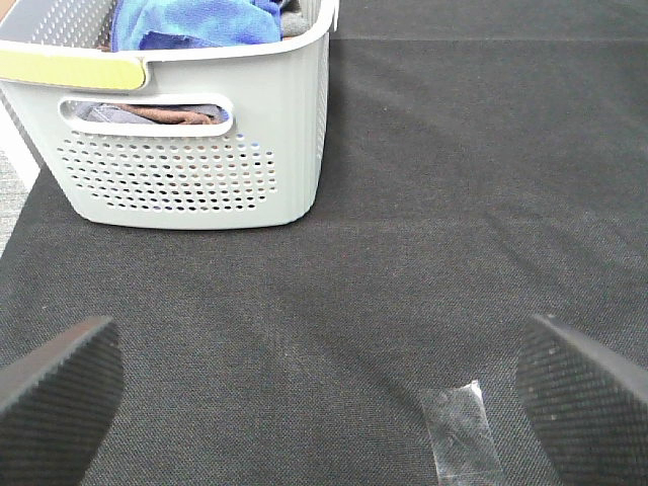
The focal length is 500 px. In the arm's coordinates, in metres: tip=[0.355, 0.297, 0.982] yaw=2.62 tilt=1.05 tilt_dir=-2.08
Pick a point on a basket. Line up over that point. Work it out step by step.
Basket: pixel (193, 152)
Where the gripper would land: below the picture
Offset right in the picture ≈ -0.097 m
Offset up in the picture ≈ 0.231 m
Picture right, in the arm's axes = (cos(yaw), sin(yaw)) = (cos(2.62), sin(2.62)) = (-0.867, 0.498)
Picture up, in the arm's axes = (-sin(yaw), cos(yaw)) = (-0.498, -0.867)
Move = offset right × picture right + offset up × picture up = -0.097 × (-0.867, 0.498) + 0.231 × (-0.498, -0.867) = (-0.031, -0.249) m
Target = tip + move = (0.355, 0.297) + (-0.031, -0.249) = (0.324, 0.048) m
Length of the move = √((-0.031)² + (-0.249)²) = 0.251 m
Lined up already (within 0.02 m)? 0.251 ≥ 0.02, so no
